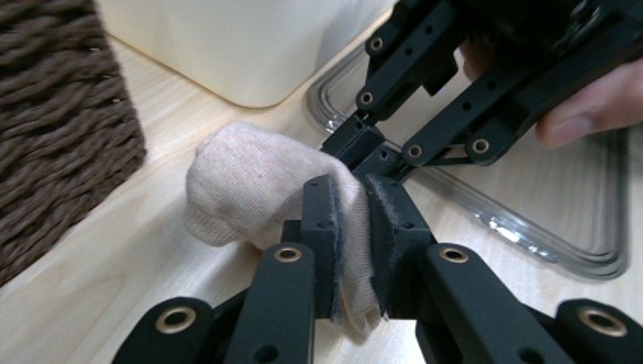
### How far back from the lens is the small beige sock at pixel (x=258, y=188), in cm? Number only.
8.9

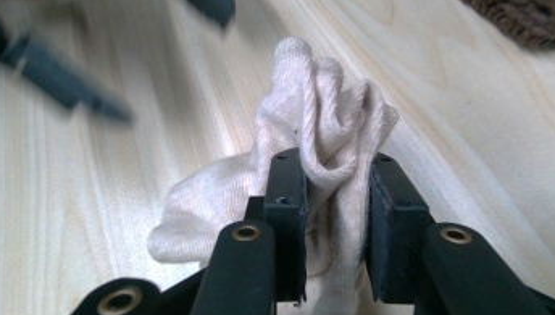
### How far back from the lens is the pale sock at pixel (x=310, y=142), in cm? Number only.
8.7

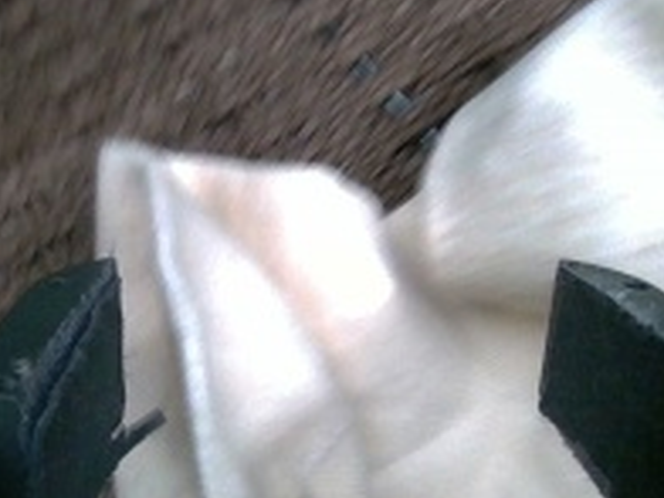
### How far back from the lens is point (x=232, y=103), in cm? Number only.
16.0

